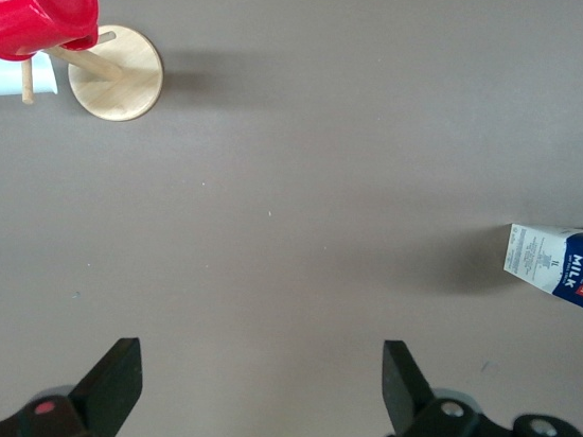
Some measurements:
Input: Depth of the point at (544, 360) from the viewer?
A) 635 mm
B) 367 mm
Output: A) 635 mm
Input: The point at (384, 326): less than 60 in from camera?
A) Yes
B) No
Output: A) Yes
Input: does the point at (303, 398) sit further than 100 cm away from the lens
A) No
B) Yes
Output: A) No
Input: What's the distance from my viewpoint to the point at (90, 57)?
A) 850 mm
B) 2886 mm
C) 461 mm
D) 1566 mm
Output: C) 461 mm
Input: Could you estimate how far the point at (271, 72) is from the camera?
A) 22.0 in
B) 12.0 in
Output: A) 22.0 in
